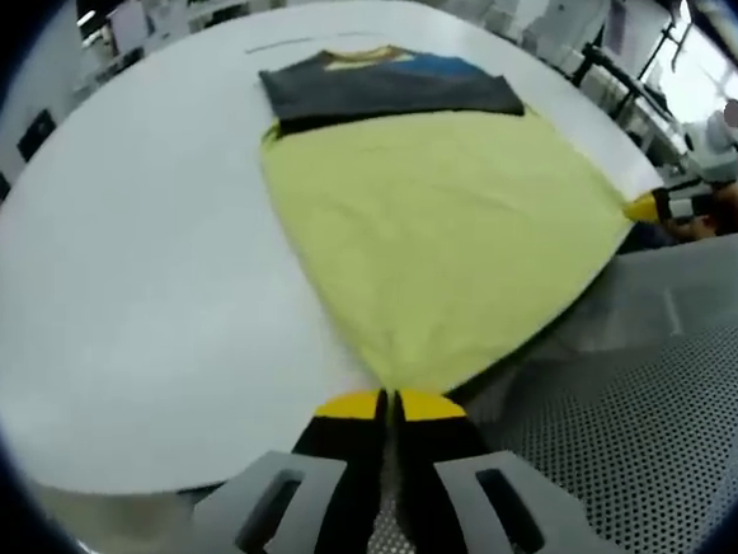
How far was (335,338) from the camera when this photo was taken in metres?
0.14

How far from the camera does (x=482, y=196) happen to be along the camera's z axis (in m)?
0.19

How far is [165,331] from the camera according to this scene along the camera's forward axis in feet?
0.44

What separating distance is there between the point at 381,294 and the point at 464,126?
20.3 centimetres

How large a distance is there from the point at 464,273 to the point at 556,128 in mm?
310

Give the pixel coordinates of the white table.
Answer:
(135, 295)

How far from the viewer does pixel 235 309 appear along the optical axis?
0.14m

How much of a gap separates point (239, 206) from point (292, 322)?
96mm

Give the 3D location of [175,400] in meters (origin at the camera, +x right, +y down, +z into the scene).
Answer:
(-0.117, 0.073, 0.118)

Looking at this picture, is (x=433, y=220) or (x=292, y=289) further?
(x=433, y=220)

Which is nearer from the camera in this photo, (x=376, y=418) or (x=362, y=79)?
(x=376, y=418)

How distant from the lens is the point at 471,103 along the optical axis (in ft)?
0.83

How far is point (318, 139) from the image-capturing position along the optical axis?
0.21 meters

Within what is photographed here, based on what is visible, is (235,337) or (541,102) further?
(541,102)

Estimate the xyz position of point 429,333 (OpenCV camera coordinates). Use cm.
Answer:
(3.2, 3.0, 13.9)

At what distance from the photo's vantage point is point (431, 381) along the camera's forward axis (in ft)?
0.41

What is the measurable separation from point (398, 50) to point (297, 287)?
1.343 feet

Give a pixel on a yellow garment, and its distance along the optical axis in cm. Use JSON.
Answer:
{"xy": [440, 230], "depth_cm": 16.9}

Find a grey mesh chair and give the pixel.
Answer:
(654, 409)

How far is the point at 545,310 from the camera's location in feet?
0.49
